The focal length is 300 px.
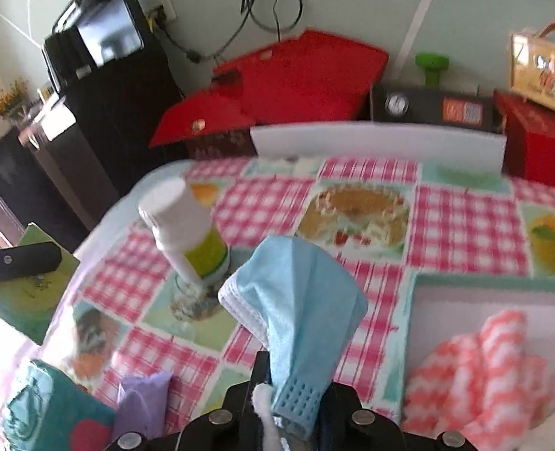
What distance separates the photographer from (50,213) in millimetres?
584

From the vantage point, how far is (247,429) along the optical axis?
0.222 feet

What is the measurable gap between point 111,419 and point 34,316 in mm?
120

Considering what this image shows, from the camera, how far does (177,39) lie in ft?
2.406

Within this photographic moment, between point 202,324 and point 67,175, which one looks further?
point 67,175

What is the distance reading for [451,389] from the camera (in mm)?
134

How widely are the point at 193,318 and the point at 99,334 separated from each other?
0.419 ft

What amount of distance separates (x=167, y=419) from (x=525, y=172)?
1.769 ft

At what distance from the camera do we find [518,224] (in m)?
0.235

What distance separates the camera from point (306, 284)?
0.100m

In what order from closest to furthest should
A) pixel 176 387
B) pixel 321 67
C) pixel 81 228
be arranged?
pixel 176 387
pixel 321 67
pixel 81 228

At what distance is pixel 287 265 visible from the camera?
4.28 inches

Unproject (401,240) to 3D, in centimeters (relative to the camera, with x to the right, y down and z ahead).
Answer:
(11.7, 1.1, 26.4)

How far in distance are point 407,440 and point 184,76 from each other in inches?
38.44

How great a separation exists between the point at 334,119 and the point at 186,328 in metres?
0.355

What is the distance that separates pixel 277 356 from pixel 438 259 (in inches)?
8.21

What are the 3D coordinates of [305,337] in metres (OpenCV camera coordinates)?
(0.008, 0.033, 0.083)

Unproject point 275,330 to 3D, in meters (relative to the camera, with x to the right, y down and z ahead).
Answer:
(-0.001, 0.033, 0.091)

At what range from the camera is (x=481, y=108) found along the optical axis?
321 millimetres

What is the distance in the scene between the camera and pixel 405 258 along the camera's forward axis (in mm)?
246

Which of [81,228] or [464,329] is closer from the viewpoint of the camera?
[464,329]

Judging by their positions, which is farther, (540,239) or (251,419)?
(540,239)

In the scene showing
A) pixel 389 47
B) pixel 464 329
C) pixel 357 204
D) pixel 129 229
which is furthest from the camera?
pixel 389 47
